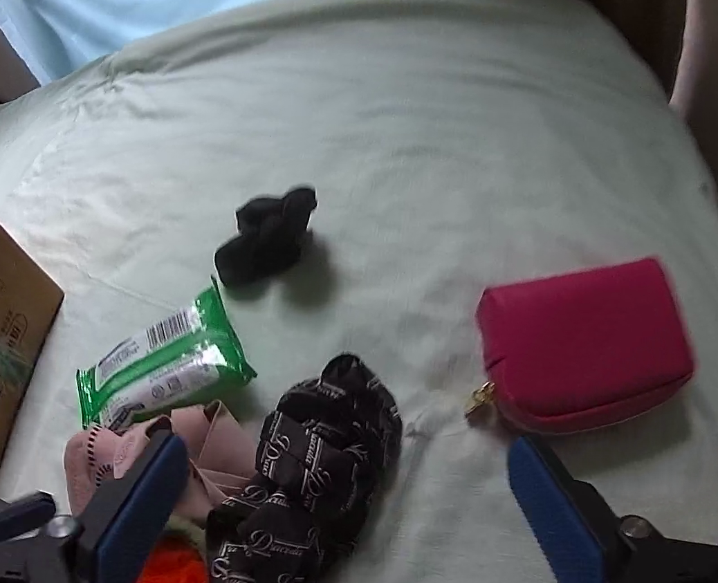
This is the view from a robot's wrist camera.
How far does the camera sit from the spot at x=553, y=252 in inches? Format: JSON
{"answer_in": 9.1}

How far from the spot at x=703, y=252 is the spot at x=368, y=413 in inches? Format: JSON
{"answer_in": 9.3}

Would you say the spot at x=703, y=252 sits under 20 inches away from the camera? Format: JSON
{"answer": true}

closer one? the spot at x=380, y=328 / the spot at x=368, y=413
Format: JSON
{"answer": "spot at x=368, y=413"}

